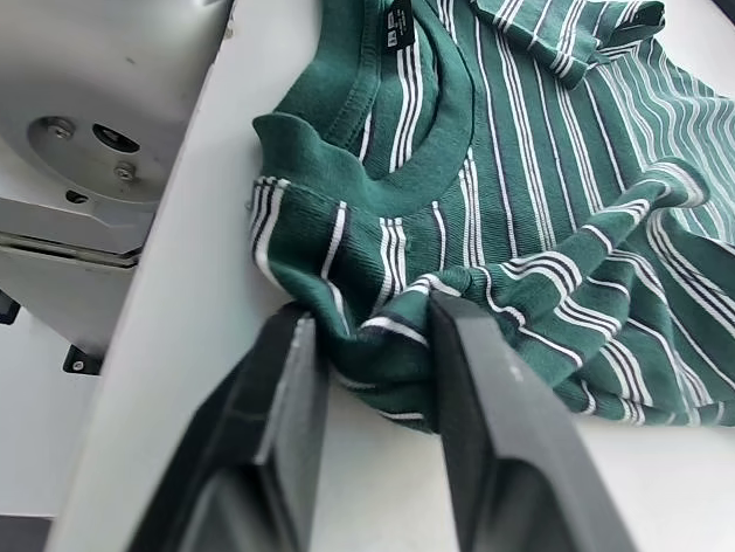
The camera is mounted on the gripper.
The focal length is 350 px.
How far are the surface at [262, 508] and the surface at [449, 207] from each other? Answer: 11.3cm
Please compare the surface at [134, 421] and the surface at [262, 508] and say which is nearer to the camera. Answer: the surface at [262, 508]
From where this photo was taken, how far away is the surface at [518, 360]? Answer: 6.5cm
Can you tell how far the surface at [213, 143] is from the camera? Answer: 11.8cm
